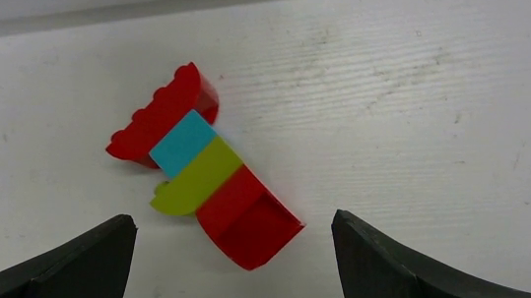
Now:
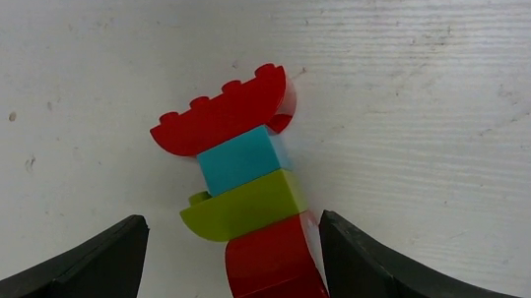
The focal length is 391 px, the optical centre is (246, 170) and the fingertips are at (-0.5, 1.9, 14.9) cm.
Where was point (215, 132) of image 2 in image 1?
[153, 128]
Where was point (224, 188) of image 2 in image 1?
[178, 168]
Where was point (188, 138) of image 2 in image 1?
[137, 143]
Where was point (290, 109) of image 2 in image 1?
[214, 105]
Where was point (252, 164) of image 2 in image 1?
[195, 140]
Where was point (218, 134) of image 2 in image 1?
[159, 130]
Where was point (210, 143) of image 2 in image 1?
[155, 139]
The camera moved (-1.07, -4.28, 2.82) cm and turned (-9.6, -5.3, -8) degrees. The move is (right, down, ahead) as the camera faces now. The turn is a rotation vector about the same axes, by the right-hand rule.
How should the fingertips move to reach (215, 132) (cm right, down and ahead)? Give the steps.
In image 1: (153, 128)
Lens distortion: small
With the camera's turn undone = (153, 128) rotated by (9.6, 5.3, 8) degrees = (199, 51)
Shift in y = 51 − 132 = -81 px
Pixels from centre = 51 − 170 = -119 px
Depth = (focal length × move down − pixels from centre × move ahead) ÷ shift = (391 × (-4.28) − (-119) × 2.82) ÷ (-81) = (-1673.48 − (-335.58)) ÷ (-81) = -1337.9 ÷ (-81) = 16.5 cm
Right of the camera = (x − centre x) × depth ÷ focal length = (215 − 246) × 16.5 ÷ 391 = -1.3 cm
Down from the camera = (y − centre y) × depth ÷ focal length = (132 − 170) × 16.5 ÷ 391 = -1.6 cm
Offset = (right, down, depth) − fingertips = (-1.3, -1.6, 16.5) − (-0.5, 1.9, 14.9) = (-0.8, -3.5, 1.6) cm
Between the fingers? no
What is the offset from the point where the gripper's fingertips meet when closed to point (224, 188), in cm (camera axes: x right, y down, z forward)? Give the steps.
In image 1: (178, 168)
Lens distortion: small
With the camera's turn undone = (178, 168) rotated by (9.6, 5.3, 8) degrees = (219, 95)
Shift in y = 95 − 188 = -93 px
Pixels from centre = 95 − 170 = -75 px
Depth = (focal length × move down − pixels from centre × move ahead) ÷ shift = (391 × (-4.28) − (-75) × 2.82) ÷ (-93) = (-1673.48 − (-211.5)) ÷ (-93) = -1461.98 ÷ (-93) = 15.7 cm
Right of the camera = (x − centre x) × depth ÷ focal length = (224 − 246) × 15.7 ÷ 391 = -0.9 cm
Down from the camera = (y − centre y) × depth ÷ focal length = (188 − 170) × 15.7 ÷ 391 = 0.7 cm
Offset = (right, down, depth) − fingertips = (-0.9, 0.7, 15.7) − (-0.5, 1.9, 14.9) = (-0.4, -1.2, 0.8) cm
Between the fingers? maybe
